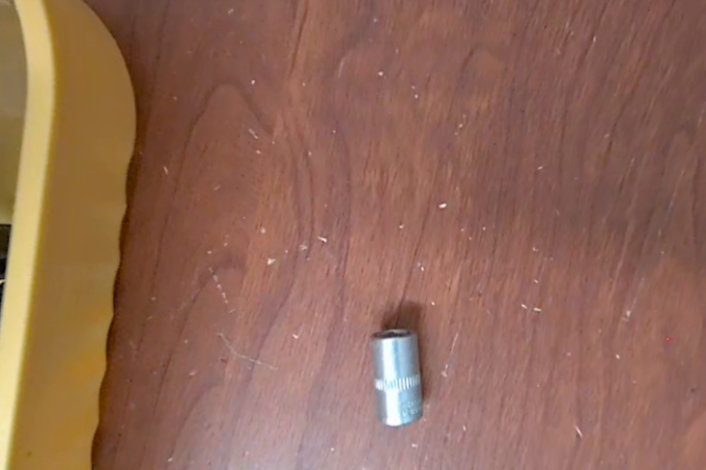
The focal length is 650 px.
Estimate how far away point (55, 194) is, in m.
0.145
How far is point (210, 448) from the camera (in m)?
0.202
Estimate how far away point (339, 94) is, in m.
0.196
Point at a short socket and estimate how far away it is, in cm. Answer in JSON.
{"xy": [392, 345], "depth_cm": 18.5}
